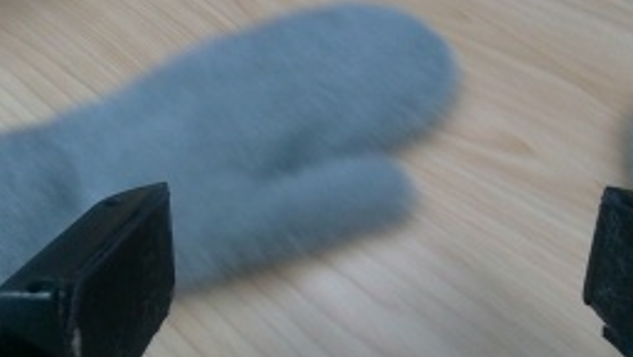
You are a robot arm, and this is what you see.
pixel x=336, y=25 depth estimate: 0.238 m.
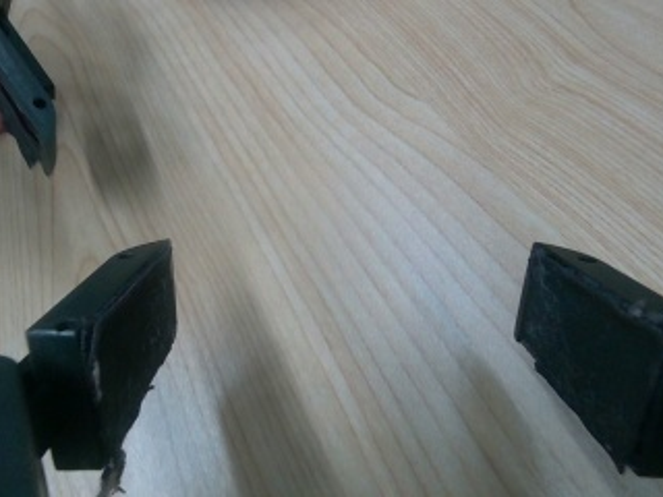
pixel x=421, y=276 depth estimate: 0.132 m.
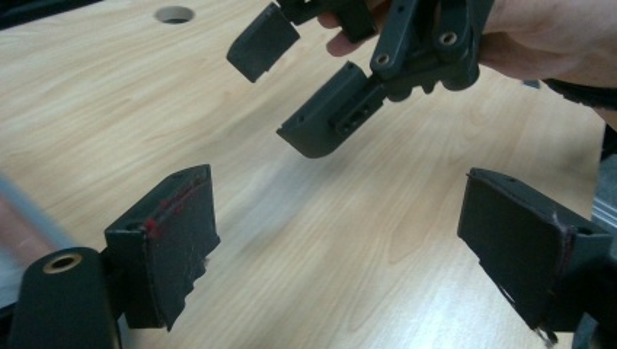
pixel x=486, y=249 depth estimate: 0.088 m.
